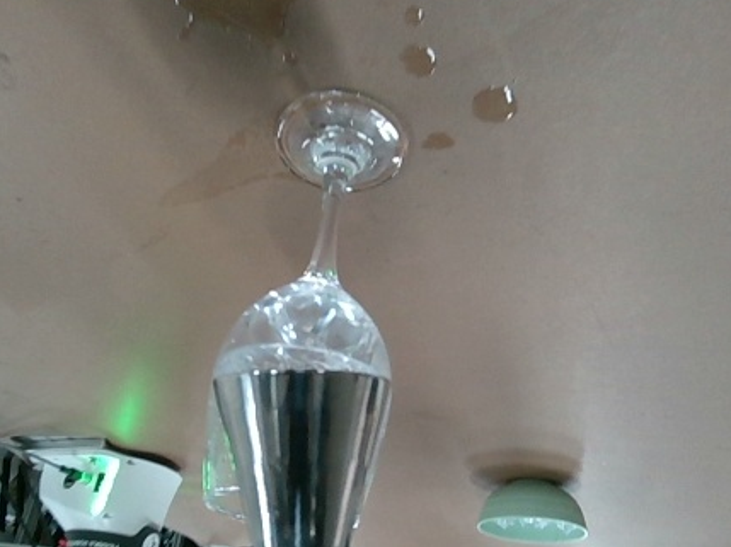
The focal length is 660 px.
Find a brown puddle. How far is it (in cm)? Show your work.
Pixel: (495, 104)
Edges: (472, 103), (517, 103)
Size in pixels = 517 - 472 = 45 px
True size ≈ 2.1 cm
Depth = focal length * true size / size in pixels = 660 * 2.1 / 45 = 30.8 cm
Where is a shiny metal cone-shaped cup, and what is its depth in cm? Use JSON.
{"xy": [305, 428], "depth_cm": 14.3}
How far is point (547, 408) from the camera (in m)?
0.623
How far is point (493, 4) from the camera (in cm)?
26.6
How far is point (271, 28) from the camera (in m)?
0.288
